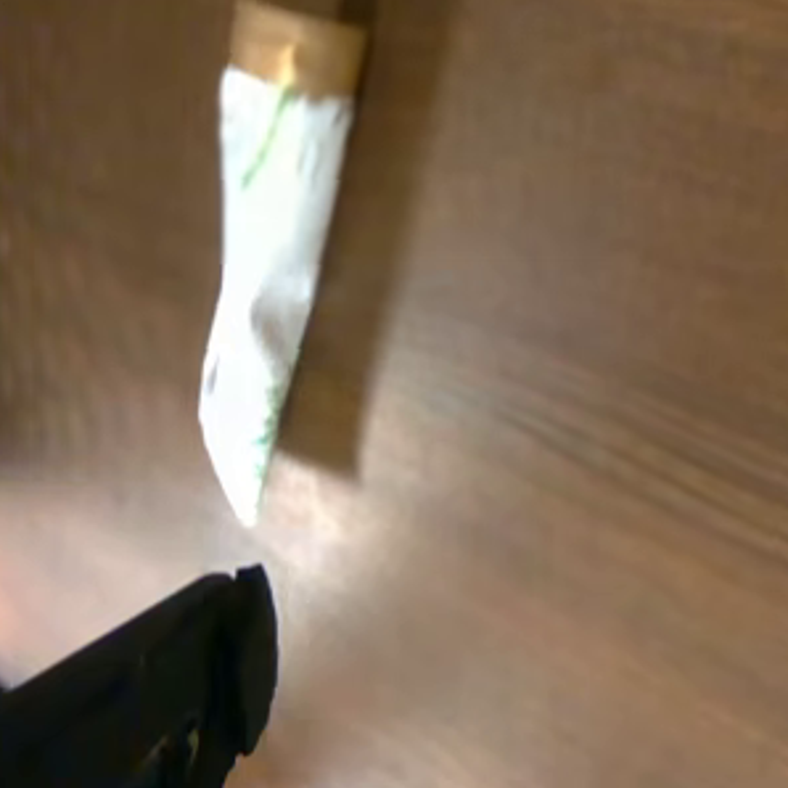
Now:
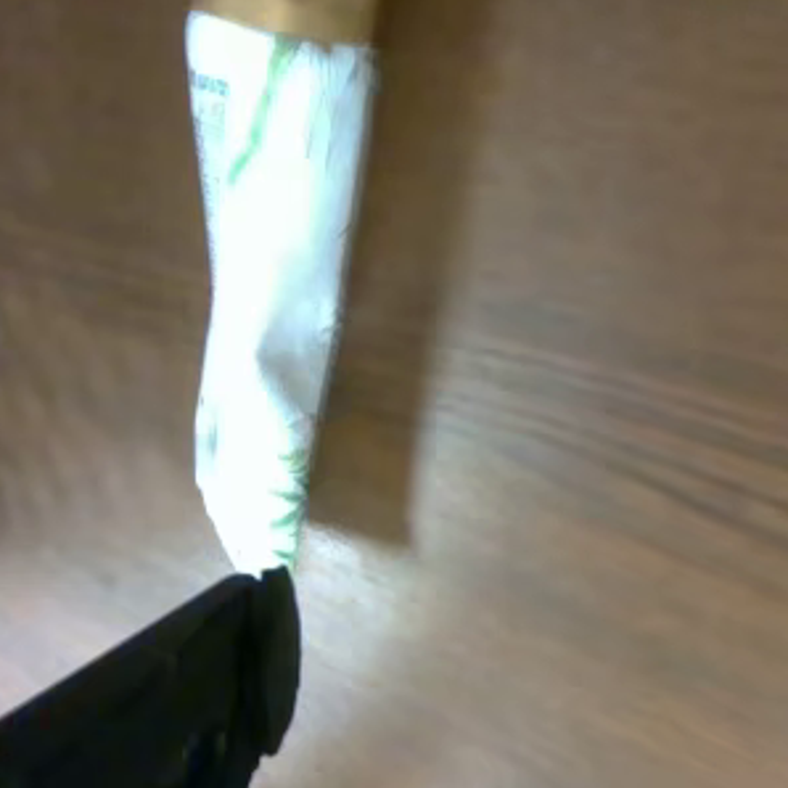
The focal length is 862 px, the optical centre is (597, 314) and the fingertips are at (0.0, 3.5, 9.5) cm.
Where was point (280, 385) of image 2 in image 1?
[265, 340]
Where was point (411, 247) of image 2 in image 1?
[371, 244]
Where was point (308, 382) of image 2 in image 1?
[288, 340]
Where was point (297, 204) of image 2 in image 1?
[288, 209]
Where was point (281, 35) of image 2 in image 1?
[287, 88]
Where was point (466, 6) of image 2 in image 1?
[421, 75]
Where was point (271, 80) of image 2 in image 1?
[276, 120]
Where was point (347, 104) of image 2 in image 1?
[329, 139]
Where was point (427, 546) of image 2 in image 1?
[366, 472]
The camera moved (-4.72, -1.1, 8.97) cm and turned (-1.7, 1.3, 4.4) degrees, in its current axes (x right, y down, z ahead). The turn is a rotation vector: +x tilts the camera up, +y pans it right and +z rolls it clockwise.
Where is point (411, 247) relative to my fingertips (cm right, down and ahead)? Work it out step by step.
Match in image 1: (371, 244)
Lens distortion: small
Corrected for the turn = (371, 244) rotated by (1.7, -1.3, -4.4) degrees = (344, 236)
Shift in x = 344 - 411 = -67 px
Pixels from centre = 344 - 597 = -253 px
Depth = (focal length × move right - pixels from centre × move ahead) / shift = (862 × (-4.72) - (-253) × 8.97) / (-67) = (-4068.64 - (-2269.41)) / (-67) = -1799.23 / (-67) = 26.9 cm
Right of the camera = (x - centre x) × depth / focal length = (411 - 597) × 26.9 / 862 = -5.8 cm
Down from the camera = (y - centre y) × depth / focal length = (247 - 314) × 26.9 / 862 = -2.1 cm
Offset = (right, down, depth) - fingertips = (-5.8, -2.1, 26.9) - (0.0, 3.5, 9.5) = (-5.8, -5.6, 17.4) cm
Would closing now pinch that exact spot? no
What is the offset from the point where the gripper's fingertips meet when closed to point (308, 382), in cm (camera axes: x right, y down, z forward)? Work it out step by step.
Match in image 1: (288, 340)
Lens distortion: small
Corrected for the turn = (288, 340) rotated by (1.7, -1.3, -4.4) degrees = (268, 339)
Shift in y = 339 - 382 = -43 px
Pixels from centre = 339 - 314 = 25 px
Depth = (focal length × move down - pixels from centre × move ahead) / shift = (862 × (-1.1) - 25 × 8.97) / (-43) = (-948.2 - 224.25) / (-43) = -1172.45 / (-43) = 27.3 cm
Right of the camera = (x - centre x) × depth / focal length = (308 - 597) × 27.3 / 862 = -9.2 cm
Down from the camera = (y - centre y) × depth / focal length = (382 - 314) × 27.3 / 862 = 2.2 cm
Offset = (right, down, depth) - fingertips = (-9.2, 2.2, 27.3) - (0.0, 3.5, 9.5) = (-9.2, -1.3, 17.8) cm
Would closing now pinch that exact spot? no
